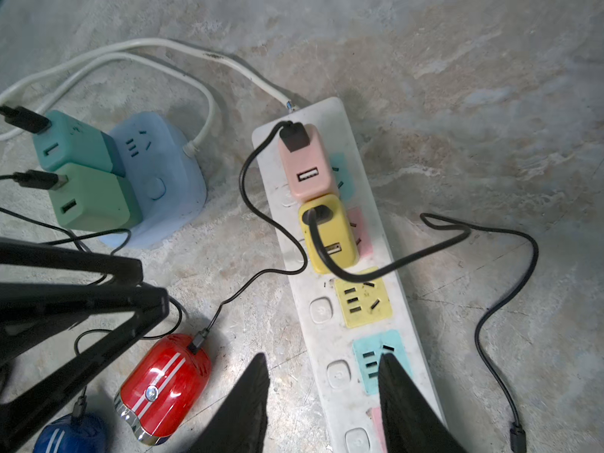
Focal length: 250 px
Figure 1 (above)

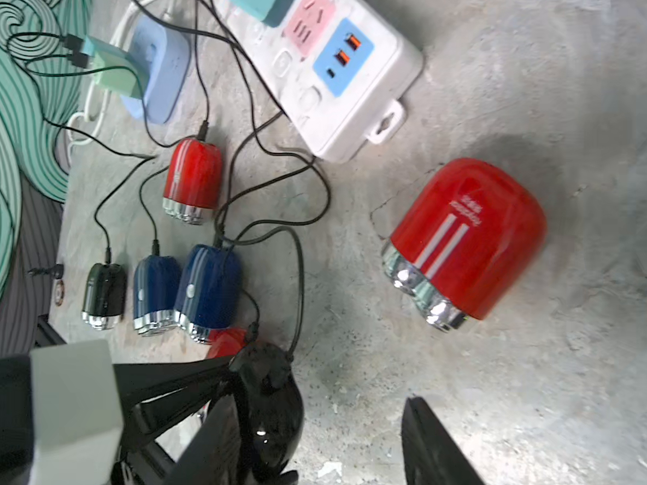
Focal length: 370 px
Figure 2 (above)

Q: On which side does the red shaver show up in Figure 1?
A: left
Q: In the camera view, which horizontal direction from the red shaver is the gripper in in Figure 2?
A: left
